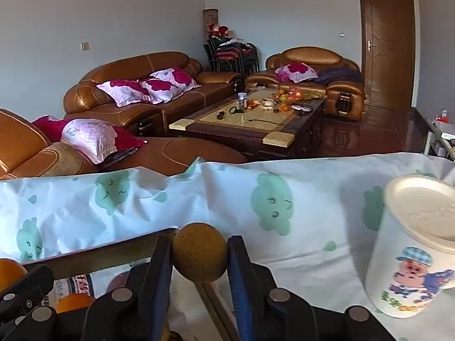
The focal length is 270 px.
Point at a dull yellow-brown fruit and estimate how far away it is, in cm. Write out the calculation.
Location: (199, 252)
Edges: (200, 223), (200, 283)
Apparent size = 283 - 223 = 60 px
Actual size ≈ 2.6 cm
Distance = focal length · actual size / apparent size = 270 · 2.6 / 60 = 11.7 cm
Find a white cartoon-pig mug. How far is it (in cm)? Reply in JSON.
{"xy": [420, 254], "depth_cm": 12.5}
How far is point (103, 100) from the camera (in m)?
2.331
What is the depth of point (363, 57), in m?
3.175
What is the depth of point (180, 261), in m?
0.108
